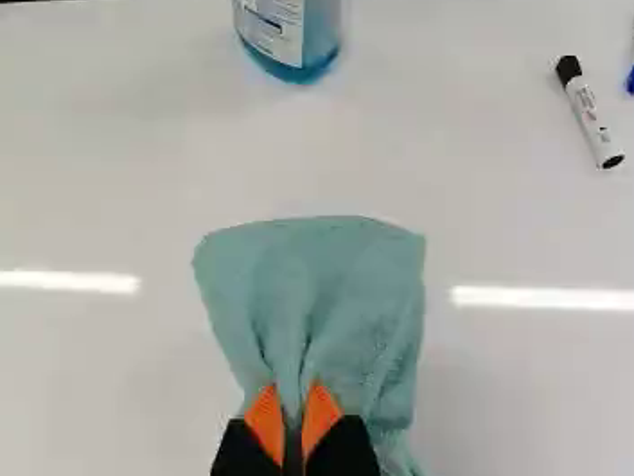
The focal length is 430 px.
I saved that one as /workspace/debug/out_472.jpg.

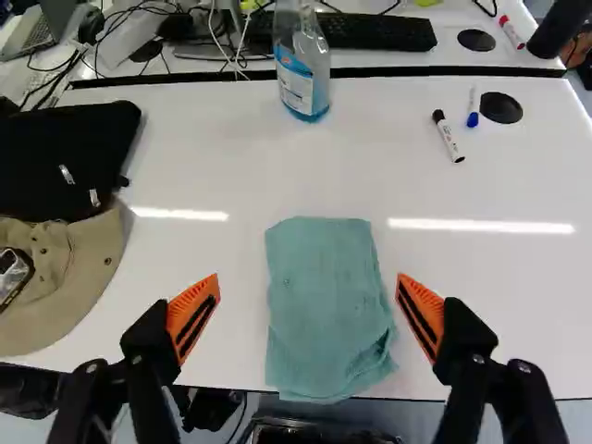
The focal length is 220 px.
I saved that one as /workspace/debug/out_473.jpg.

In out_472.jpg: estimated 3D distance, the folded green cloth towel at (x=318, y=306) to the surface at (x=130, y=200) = 29.0 centimetres
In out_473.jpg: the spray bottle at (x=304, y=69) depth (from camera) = 35.5 centimetres
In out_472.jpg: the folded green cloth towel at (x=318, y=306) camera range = 15.5 centimetres
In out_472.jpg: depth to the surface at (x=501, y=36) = 48.7 centimetres
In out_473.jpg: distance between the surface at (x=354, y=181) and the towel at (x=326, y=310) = 22.7 centimetres
